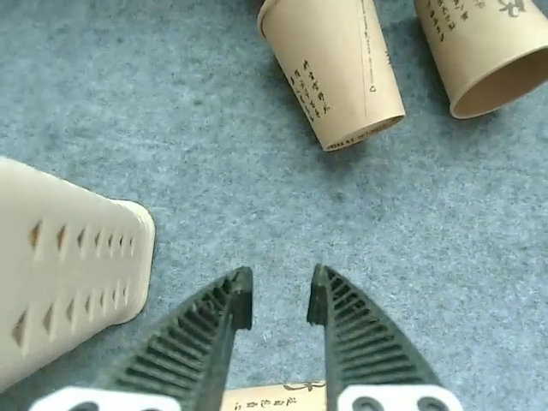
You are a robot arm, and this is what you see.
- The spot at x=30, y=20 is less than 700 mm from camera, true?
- yep
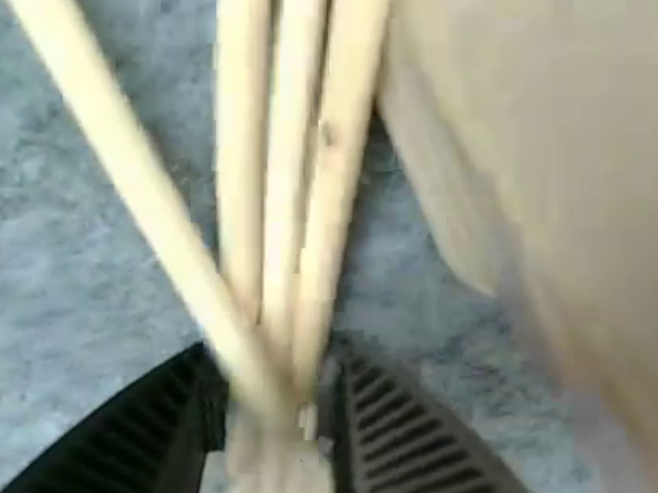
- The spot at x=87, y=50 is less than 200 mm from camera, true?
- yep
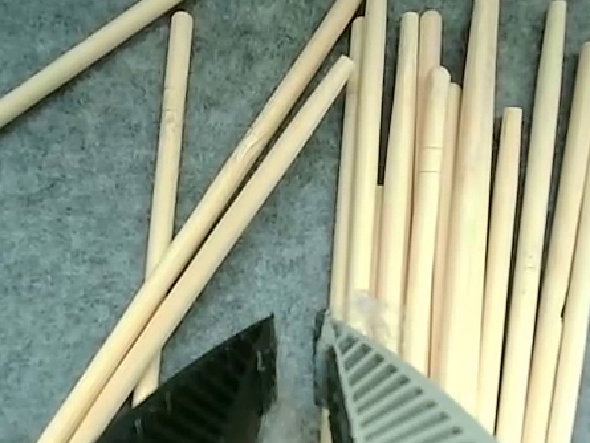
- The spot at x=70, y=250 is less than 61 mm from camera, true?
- nope
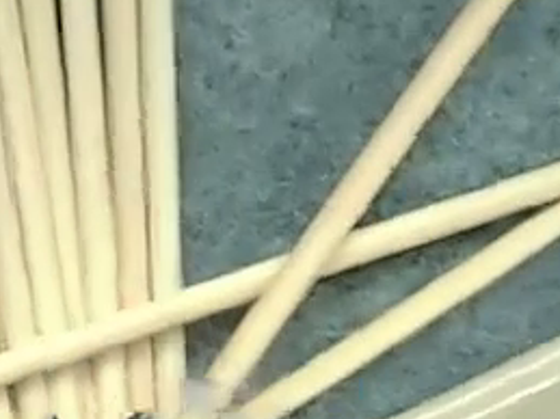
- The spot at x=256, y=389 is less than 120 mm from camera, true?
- nope
